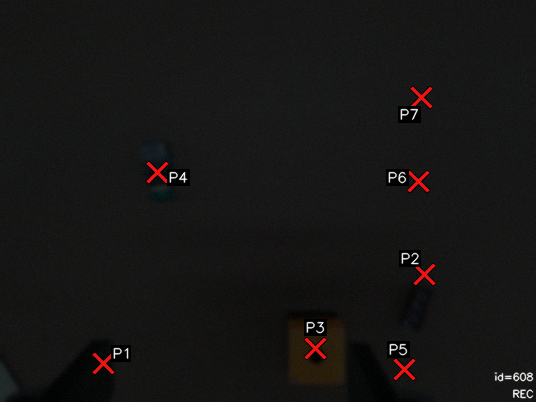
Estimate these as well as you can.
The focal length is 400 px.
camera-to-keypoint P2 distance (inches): 22
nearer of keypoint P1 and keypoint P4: keypoint P1
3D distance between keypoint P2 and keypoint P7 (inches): 10
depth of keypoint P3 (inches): 21
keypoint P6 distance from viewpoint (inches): 22
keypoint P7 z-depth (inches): 22
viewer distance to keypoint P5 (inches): 23
